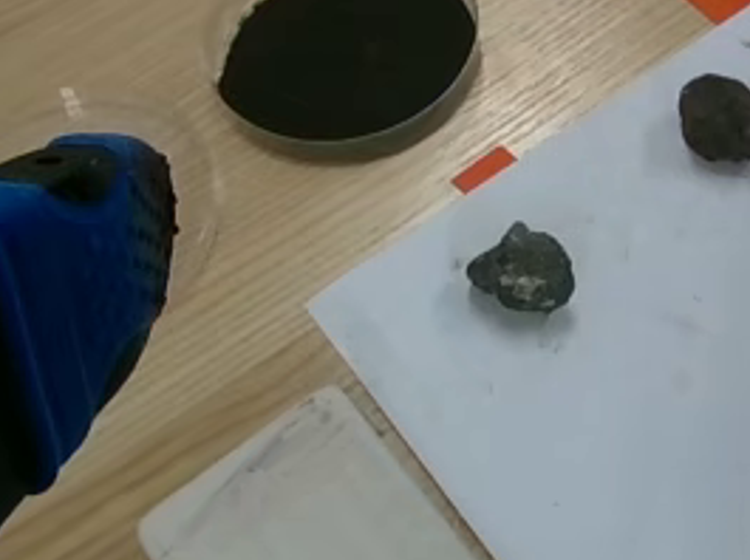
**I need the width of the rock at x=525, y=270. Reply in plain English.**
About 2.5 cm across.

